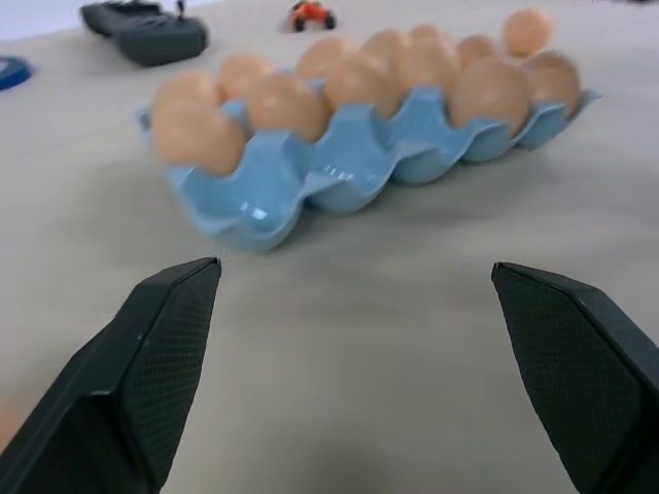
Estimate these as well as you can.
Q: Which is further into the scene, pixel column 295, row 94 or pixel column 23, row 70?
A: Pixel column 23, row 70
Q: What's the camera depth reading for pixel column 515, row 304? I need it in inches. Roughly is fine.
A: 4 in
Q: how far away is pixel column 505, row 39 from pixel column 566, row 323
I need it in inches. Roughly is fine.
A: 16 in
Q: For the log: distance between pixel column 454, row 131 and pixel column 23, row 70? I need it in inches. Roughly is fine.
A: 18 in
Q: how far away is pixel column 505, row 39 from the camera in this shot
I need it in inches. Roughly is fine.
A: 16 in
